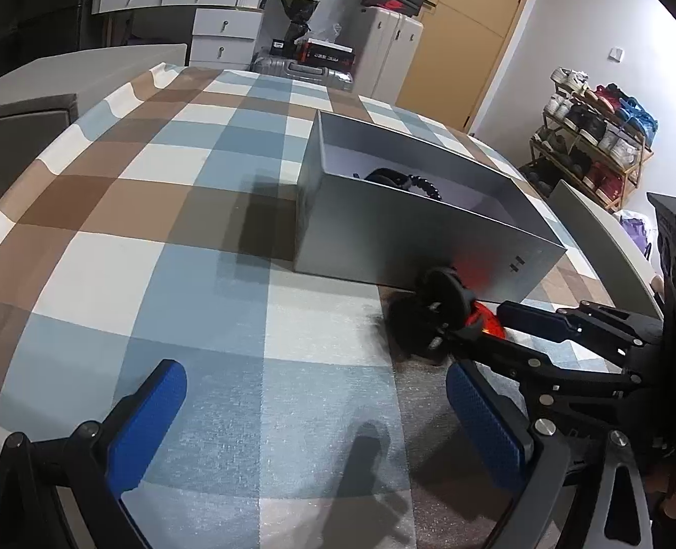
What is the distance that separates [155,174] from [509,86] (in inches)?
103.72

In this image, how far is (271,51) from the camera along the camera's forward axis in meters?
1.207

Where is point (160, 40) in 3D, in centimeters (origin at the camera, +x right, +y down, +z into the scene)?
(-104.0, -143.8, 123.7)

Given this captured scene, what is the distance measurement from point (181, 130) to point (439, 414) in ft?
1.056

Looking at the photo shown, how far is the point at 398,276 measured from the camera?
18.2 centimetres

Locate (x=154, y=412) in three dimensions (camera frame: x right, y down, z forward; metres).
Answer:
(-0.056, 0.043, 0.077)

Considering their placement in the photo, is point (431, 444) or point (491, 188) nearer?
point (431, 444)

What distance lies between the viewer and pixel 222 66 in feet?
4.212

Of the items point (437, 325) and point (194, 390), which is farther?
point (437, 325)

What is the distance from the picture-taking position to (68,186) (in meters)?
0.162

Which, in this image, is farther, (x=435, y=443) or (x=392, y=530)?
(x=435, y=443)

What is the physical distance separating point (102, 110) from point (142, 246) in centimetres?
22.4

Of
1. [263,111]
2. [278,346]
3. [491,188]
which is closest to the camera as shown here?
[278,346]

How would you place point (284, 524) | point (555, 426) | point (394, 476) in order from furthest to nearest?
point (394, 476)
point (284, 524)
point (555, 426)

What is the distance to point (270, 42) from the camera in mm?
1503

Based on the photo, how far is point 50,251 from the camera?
12.4cm

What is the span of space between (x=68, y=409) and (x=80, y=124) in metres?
0.270

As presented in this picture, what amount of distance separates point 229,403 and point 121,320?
67mm

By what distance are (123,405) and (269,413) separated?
6.3 centimetres

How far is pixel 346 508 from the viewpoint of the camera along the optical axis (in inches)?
3.85

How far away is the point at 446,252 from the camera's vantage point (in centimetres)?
16.8

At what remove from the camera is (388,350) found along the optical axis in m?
0.158

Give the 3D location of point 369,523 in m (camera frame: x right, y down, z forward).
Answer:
(0.015, 0.100, 0.095)
